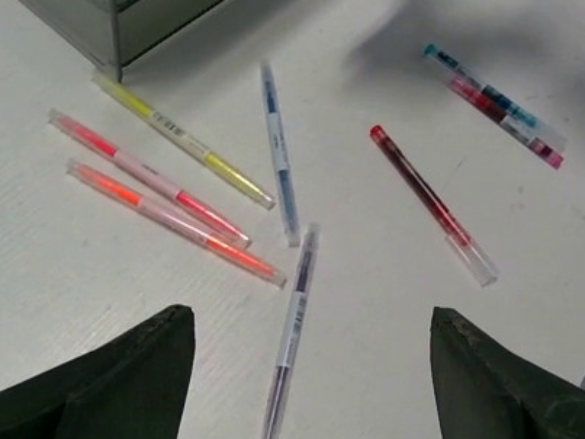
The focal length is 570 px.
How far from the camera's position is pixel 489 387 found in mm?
88

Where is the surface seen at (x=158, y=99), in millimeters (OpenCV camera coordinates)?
(-93, -83, 411)

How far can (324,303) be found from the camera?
36.1cm

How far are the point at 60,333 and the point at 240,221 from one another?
0.13m

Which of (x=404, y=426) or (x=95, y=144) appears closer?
(x=404, y=426)

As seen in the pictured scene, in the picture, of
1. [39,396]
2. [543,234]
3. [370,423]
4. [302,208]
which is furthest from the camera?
[543,234]

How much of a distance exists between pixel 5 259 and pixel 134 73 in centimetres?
16.0

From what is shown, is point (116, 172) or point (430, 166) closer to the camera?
point (116, 172)

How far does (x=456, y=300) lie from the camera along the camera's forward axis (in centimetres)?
38.1

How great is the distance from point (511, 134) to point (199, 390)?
322mm

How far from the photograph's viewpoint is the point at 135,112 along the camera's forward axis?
0.40 metres

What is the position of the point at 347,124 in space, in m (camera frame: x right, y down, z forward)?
(0.042, -0.072, 0.436)

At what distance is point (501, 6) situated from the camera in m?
0.54

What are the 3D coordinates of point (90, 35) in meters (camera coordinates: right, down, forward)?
(-0.133, -0.121, 0.393)

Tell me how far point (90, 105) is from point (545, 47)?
1.331 ft

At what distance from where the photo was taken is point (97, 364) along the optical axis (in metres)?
0.10

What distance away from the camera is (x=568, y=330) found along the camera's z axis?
0.39 metres

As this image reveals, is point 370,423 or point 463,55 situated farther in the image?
point 463,55

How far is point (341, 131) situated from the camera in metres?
0.43

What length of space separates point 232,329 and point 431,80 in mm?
272

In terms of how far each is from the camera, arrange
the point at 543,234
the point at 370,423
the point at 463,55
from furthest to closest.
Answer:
1. the point at 463,55
2. the point at 543,234
3. the point at 370,423

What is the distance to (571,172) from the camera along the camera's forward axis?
0.46m

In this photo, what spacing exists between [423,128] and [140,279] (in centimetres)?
24.5
